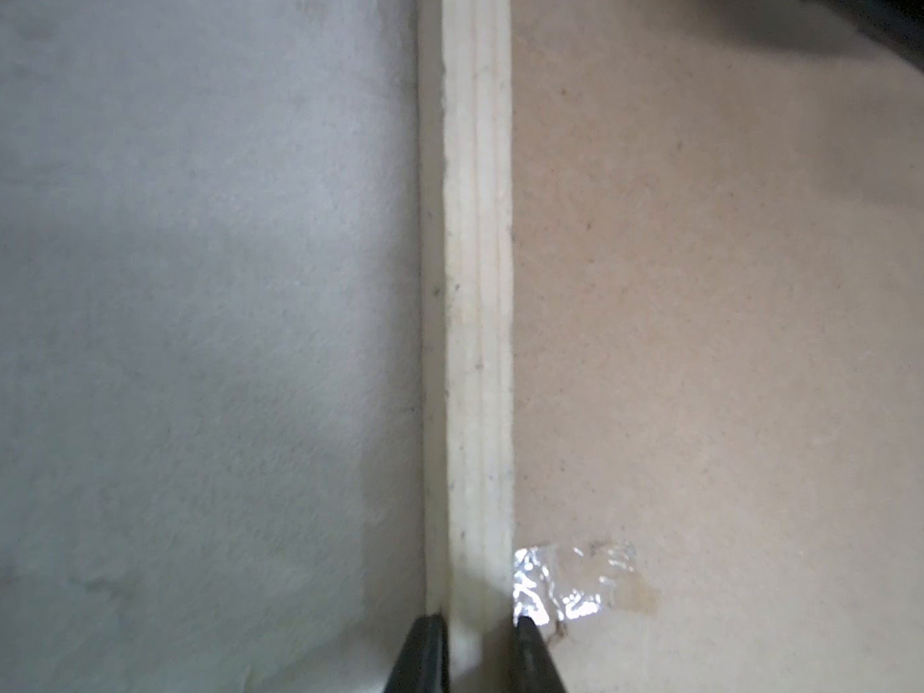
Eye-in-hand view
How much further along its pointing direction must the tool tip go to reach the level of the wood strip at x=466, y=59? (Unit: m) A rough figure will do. About 0.04 m
